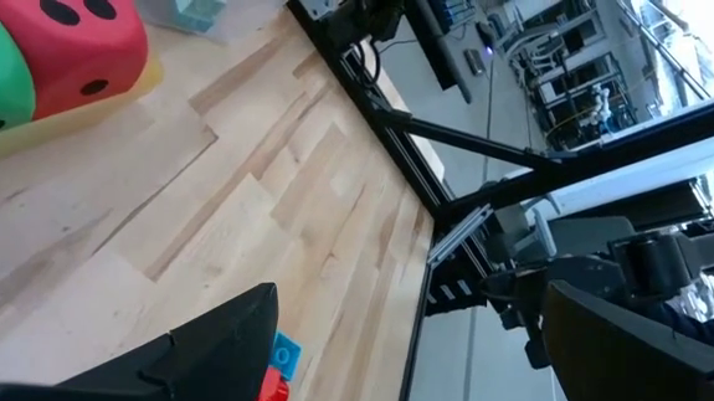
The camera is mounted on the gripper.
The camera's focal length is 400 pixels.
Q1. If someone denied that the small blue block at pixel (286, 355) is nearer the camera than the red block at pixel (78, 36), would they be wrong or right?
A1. Right.

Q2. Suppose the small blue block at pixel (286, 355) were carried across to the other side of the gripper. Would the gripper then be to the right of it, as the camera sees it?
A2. No.

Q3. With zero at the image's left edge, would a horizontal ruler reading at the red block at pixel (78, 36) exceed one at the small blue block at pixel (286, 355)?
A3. No.

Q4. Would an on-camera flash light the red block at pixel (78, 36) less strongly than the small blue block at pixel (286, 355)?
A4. No.

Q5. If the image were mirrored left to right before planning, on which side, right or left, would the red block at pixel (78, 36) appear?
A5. Right.

